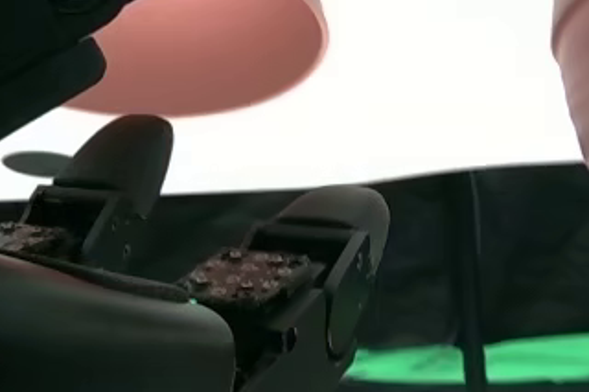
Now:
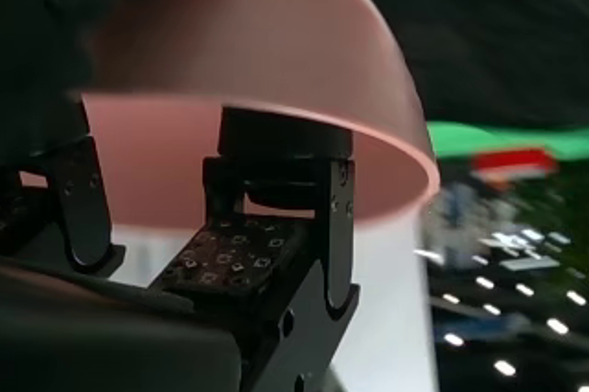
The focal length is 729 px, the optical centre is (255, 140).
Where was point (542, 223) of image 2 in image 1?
out of view
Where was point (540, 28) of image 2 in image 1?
out of view
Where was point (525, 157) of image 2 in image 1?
out of view
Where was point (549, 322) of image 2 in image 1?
out of view
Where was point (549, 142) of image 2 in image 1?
out of view
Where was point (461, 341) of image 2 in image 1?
out of view
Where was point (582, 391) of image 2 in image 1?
out of view
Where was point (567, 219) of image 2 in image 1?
out of view
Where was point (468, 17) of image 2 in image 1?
out of view
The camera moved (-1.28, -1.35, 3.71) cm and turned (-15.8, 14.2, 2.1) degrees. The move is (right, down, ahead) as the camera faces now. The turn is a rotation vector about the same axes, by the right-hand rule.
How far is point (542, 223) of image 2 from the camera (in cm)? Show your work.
In image 1: out of view, so can't triangulate
Estimated depth ≈ 389.0 cm
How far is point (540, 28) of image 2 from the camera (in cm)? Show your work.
In image 1: out of view, so can't triangulate
Estimated depth ≈ 84.6 cm
